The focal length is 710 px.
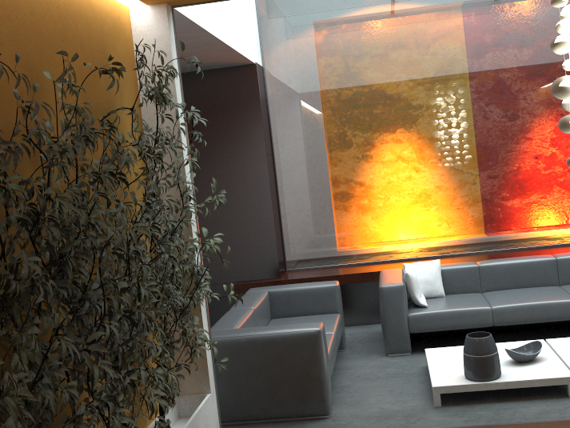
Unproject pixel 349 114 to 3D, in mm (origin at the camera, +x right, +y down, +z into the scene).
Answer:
(750, -1148, 8143)

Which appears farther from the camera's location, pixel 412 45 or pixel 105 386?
pixel 412 45

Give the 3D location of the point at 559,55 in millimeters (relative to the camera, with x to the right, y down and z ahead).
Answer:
(3070, -1770, 7760)

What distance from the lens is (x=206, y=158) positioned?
26.0 feet

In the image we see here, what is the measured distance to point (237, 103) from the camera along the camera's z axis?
784 cm

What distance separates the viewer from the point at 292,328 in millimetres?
5223

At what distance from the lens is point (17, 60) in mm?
2687

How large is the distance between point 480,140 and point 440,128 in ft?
1.57

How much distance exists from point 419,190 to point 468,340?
10.4 feet

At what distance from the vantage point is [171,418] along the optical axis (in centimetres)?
468

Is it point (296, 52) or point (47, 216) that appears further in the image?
point (296, 52)

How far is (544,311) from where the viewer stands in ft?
20.6

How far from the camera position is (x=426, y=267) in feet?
22.9

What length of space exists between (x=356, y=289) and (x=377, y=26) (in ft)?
9.80

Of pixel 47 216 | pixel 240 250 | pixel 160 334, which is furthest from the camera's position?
pixel 240 250

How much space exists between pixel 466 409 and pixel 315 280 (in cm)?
298

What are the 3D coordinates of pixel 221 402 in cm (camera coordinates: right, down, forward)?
(-46, 137, 527)

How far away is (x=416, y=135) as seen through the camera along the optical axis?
806cm

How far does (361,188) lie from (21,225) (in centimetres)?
583

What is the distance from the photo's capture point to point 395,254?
821 centimetres

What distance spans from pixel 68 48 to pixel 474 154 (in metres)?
5.41

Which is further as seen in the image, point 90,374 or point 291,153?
point 291,153

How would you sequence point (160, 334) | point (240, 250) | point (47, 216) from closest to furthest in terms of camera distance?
point (47, 216), point (160, 334), point (240, 250)
